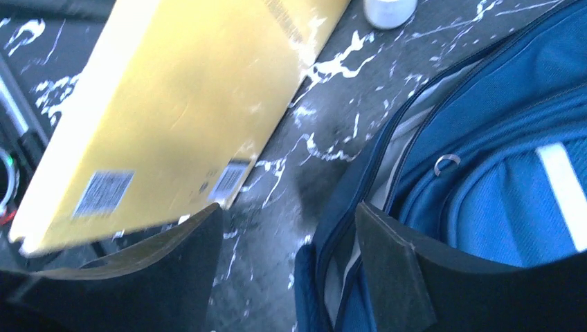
The spot at [398, 122] — depth? Round it. Reply in plain English. Answer: 17 cm from the camera.
Which has the larger distance to the camera, the spot at [363, 50] or the spot at [173, 265]? Reply in plain English. Answer: the spot at [363, 50]
Of the spot at [491, 41] and the spot at [493, 241], which sits deeper in the scene? Reply in plain English. Answer: The spot at [491, 41] is deeper.
Compute the depth of the spot at [21, 143] in camera coordinates. Round it. Reply in plain English. Answer: That's 31 cm.
Work out how far the spot at [173, 265] is from the spot at [21, 143]. Round it. Reply in plain English. Answer: It's about 34 cm.
